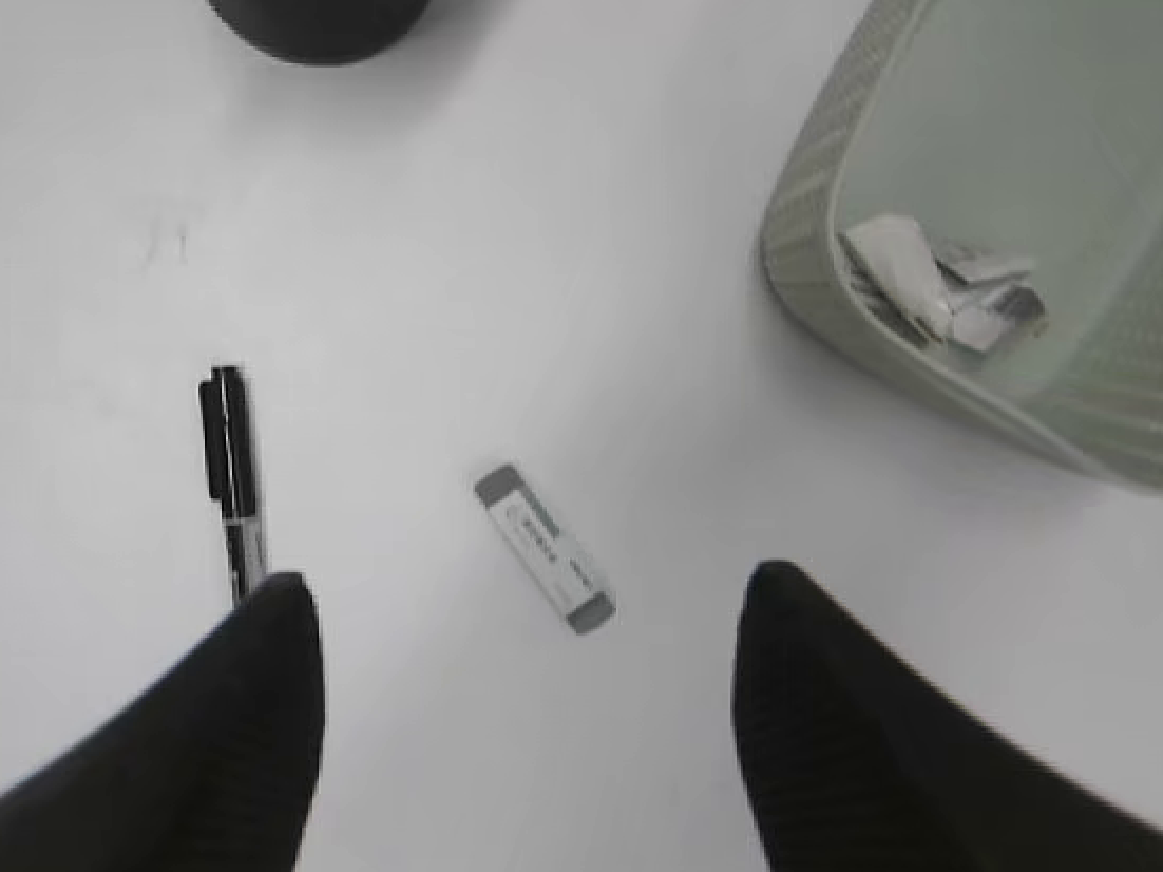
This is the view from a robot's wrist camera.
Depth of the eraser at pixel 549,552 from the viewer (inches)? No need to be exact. 13
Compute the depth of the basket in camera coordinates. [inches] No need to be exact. 14
